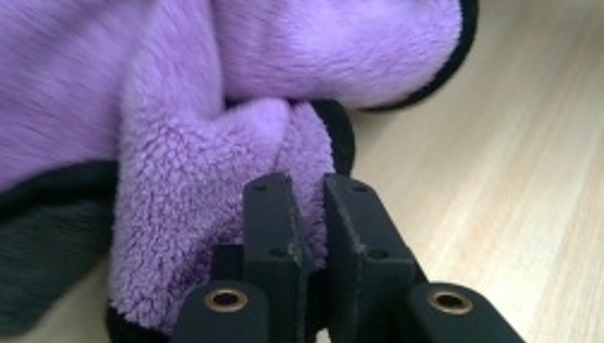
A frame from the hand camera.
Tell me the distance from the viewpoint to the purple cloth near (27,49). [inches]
5.1 inches
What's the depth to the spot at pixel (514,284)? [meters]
0.188 meters
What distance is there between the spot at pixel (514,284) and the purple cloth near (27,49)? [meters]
0.172 meters
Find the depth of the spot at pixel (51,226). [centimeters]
14.2 centimeters
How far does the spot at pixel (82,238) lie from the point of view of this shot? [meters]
0.151 meters
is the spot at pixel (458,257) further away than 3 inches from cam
yes
